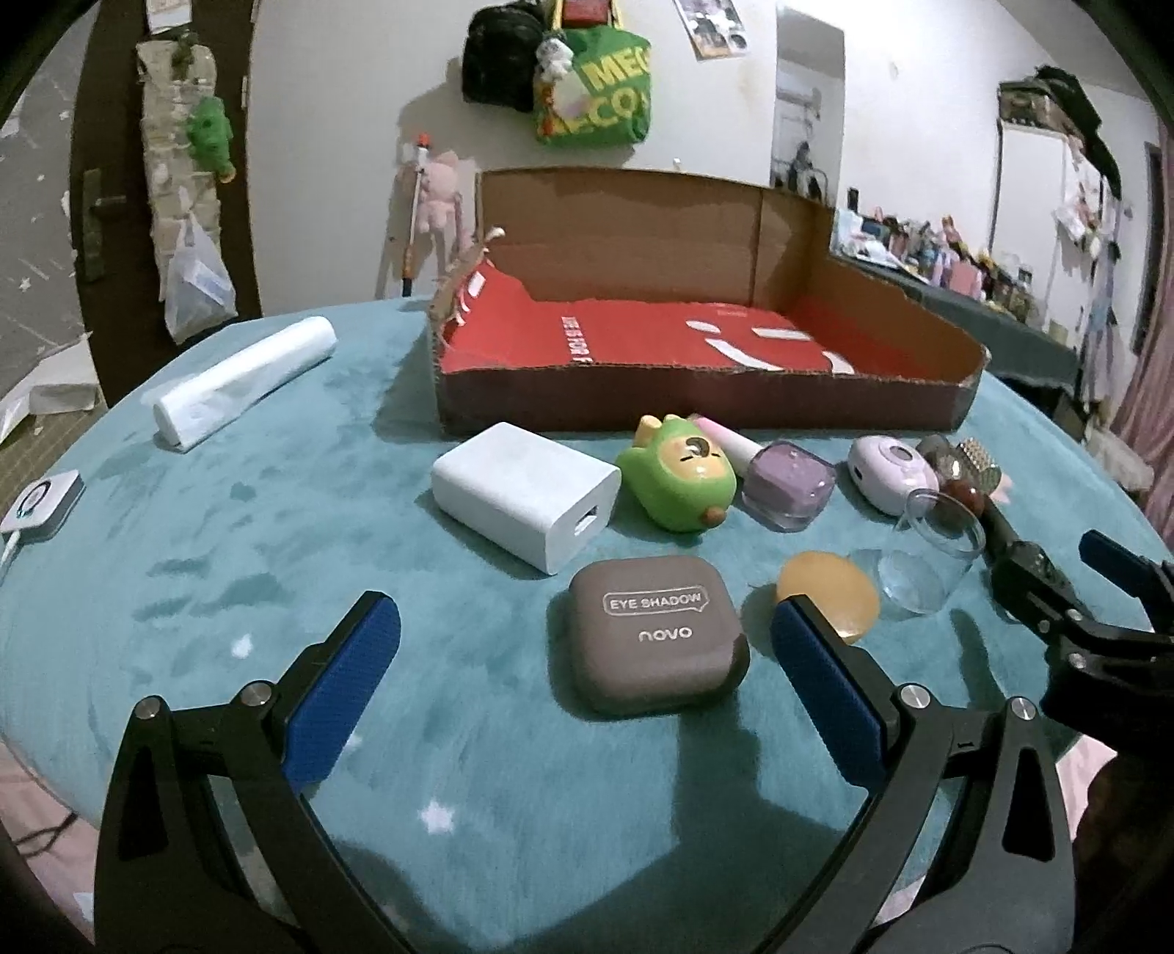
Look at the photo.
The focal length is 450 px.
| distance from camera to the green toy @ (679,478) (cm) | 15.6 |
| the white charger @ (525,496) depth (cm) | 14.8 |
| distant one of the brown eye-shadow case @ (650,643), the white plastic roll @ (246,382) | white plastic roll |
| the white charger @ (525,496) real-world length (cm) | 6.3 |
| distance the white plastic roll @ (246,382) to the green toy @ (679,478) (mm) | 278 |
